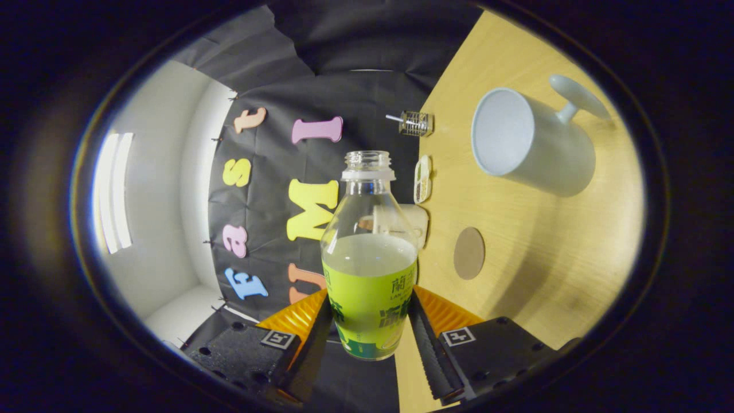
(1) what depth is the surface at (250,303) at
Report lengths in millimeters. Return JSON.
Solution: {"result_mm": 904}
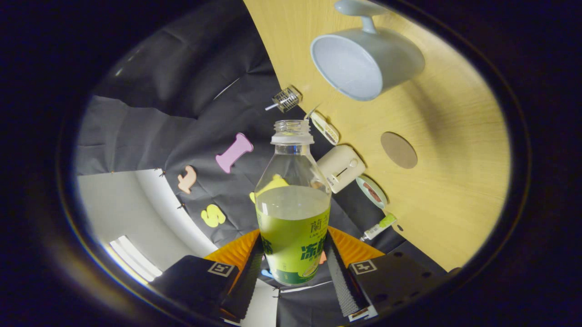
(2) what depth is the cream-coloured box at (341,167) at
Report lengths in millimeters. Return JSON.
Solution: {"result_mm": 462}
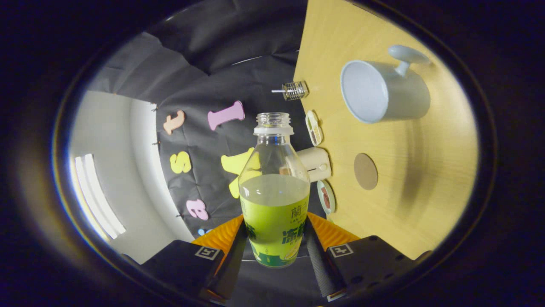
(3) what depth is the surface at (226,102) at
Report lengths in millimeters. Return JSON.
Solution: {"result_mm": 825}
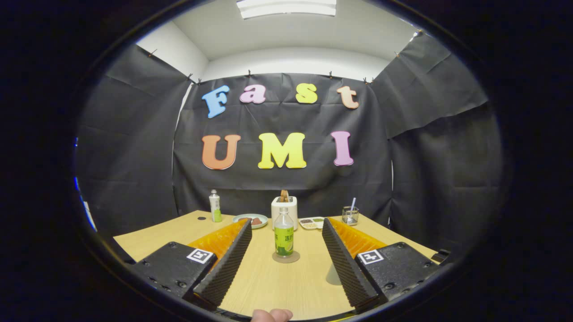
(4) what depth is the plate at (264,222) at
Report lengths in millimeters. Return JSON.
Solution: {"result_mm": 709}
